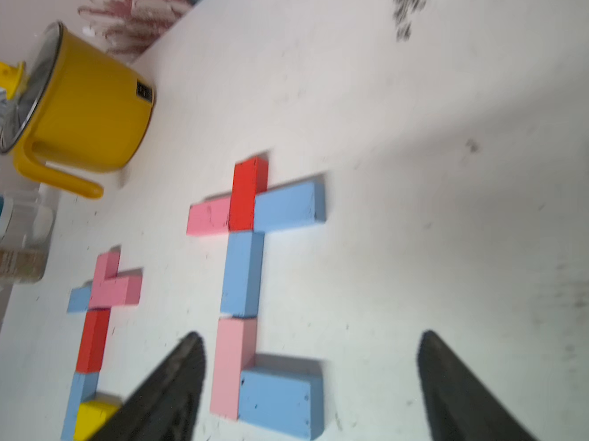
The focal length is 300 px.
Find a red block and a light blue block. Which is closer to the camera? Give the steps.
Red block: pixel (250, 170), depth ≈ 26.4 cm
Light blue block: pixel (291, 207), depth ≈ 22.7 cm
Depths: 22.7 < 26.4
Answer: light blue block
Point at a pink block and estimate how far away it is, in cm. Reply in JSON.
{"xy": [238, 330], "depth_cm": 22.4}
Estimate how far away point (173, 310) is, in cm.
29.6
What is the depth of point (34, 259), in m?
0.509
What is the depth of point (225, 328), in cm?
23.2
